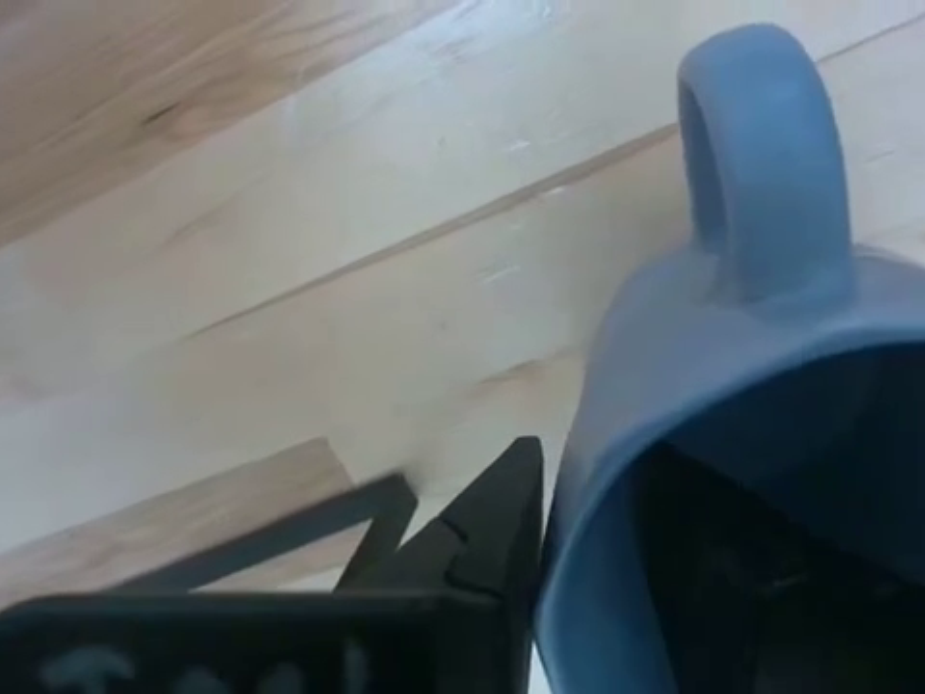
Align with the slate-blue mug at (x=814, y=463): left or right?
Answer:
right
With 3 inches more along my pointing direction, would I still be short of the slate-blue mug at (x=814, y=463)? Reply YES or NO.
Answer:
NO
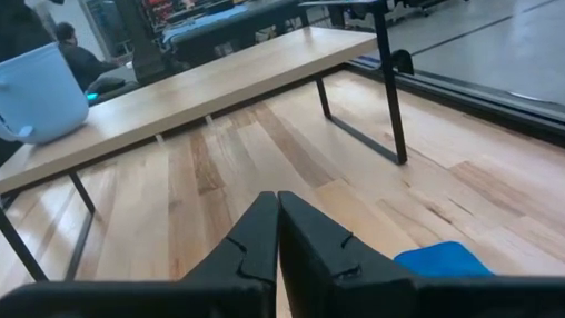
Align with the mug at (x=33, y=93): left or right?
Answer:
left
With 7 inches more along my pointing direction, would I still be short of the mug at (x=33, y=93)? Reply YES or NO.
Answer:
YES
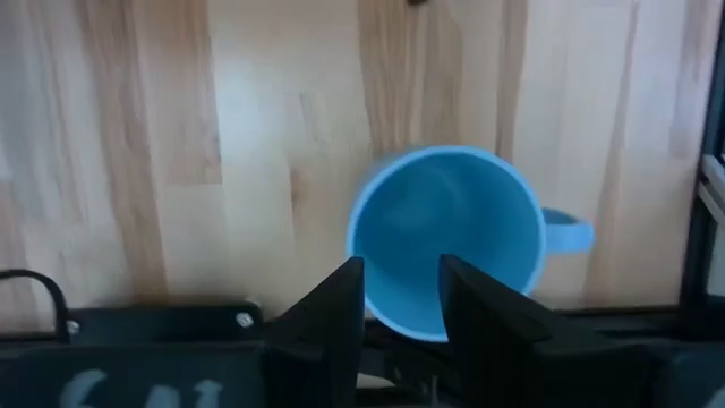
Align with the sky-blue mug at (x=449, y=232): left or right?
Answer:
right
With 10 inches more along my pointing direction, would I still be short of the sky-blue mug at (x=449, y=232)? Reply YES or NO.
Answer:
NO
